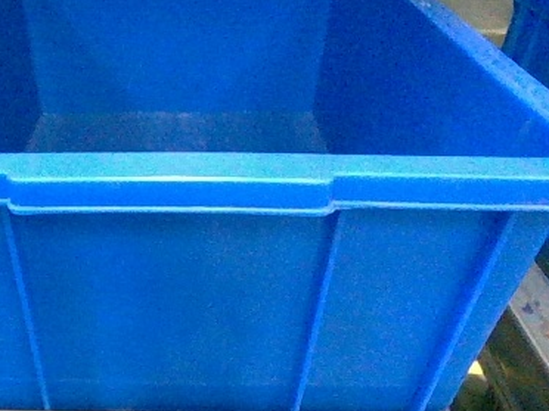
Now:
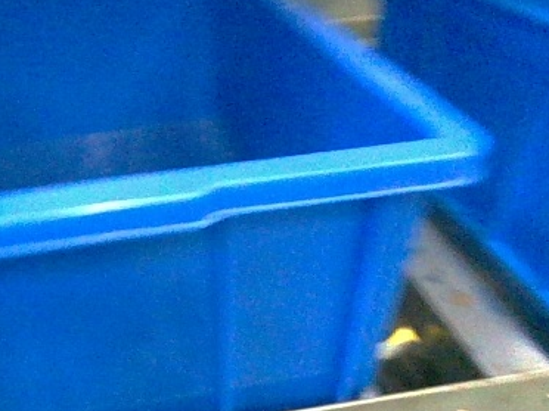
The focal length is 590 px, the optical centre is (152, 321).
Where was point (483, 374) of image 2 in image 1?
out of view
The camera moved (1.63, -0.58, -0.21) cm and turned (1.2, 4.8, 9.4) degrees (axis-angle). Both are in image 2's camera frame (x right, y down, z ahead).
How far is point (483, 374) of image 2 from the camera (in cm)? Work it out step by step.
In image 1: out of view, so can't triangulate
Depth by eye ~ 34.8 cm
